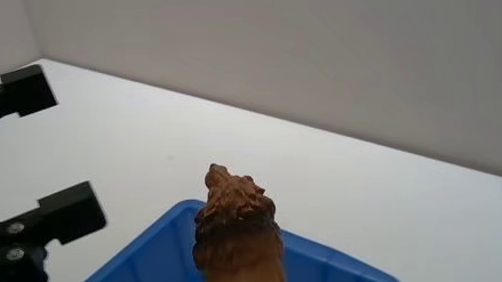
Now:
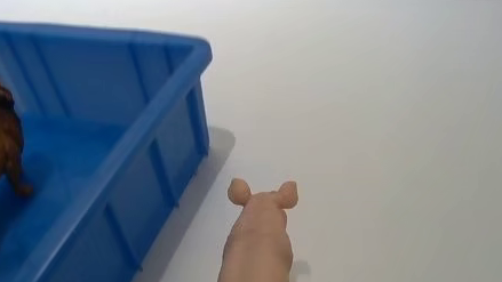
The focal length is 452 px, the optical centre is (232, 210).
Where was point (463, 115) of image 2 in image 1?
out of view
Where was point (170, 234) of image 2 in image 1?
out of view
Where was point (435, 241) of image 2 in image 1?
out of view
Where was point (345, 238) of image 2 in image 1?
out of view
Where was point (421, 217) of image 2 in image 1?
out of view
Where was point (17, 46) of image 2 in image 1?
hidden
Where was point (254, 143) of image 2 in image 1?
out of view
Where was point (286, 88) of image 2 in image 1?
out of view
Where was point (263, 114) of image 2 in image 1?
out of view
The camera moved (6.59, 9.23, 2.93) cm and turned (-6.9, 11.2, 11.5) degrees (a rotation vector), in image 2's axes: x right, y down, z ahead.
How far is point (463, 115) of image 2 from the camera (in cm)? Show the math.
Same point in image 1: out of view, so can't triangulate
Depth by eye ≈ 29.5 cm
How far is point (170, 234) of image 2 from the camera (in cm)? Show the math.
Same point in image 1: out of view, so can't triangulate
Depth by eye ≈ 25.3 cm
